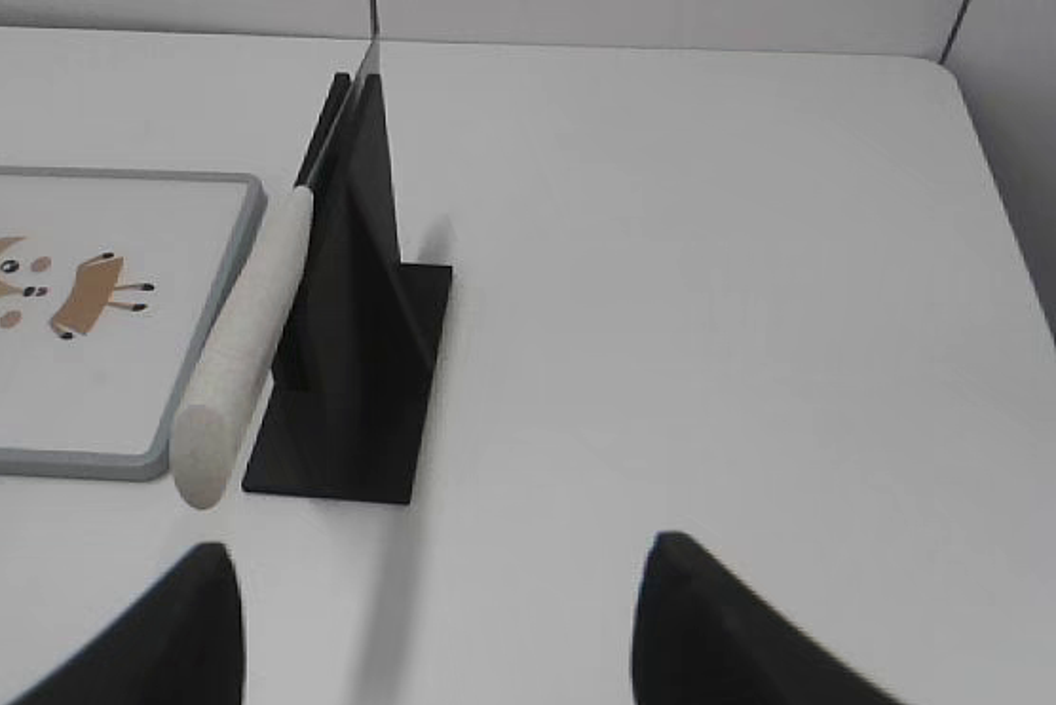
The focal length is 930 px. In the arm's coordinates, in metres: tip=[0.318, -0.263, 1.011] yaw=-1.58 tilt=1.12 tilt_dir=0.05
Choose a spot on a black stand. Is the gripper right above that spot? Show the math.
Black stand: at (340, 436)
Going straight down, the gripper lands: below the picture
Gap right in the picture ≈ -0.062 m
Gap up in the picture ≈ 0.197 m
Picture right, in the arm's axes = (cos(yaw), sin(yaw)) = (cos(-1.58), sin(-1.58)) = (-0.009, -1.000)
Picture up, in the arm's axes = (-sin(yaw), cos(yaw)) = (1.000, -0.009)
Move = gap right · picture right + gap up · picture up = -0.062 · (-0.009, -1.000) + 0.197 · (1.000, -0.009) = (0.198, 0.060) m
Goal = tip + move = (0.318, -0.263) + (0.198, 0.060) = (0.516, -0.203) m
Distance to move = √(0.198² + 0.060²) = 0.207 m
Lined up (within 0.02 m)? 0.207 ≥ 0.02, so no
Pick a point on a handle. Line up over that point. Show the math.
Handle: at (217, 405)
Going straight down, the gripper lands: below the picture
Gap right in the picture ≈ -0.071 m
Gap up in the picture ≈ 0.115 m
Picture right, in the arm's axes = (cos(yaw), sin(yaw)) = (cos(-1.58), sin(-1.58)) = (-0.009, -1.000)
Picture up, in the arm's axes = (-sin(yaw), cos(yaw)) = (1.000, -0.009)
Move = gap right · picture right + gap up · picture up = -0.071 · (-0.009, -1.000) + 0.115 · (1.000, -0.009) = (0.116, 0.070) m
Goal = tip + move = (0.318, -0.263) + (0.116, 0.070) = (0.434, -0.193) m
Distance to move = √(0.116² + 0.070²) = 0.135 m
Lined up before the move (within 0.02 m)? 0.135 ≥ 0.02, so no
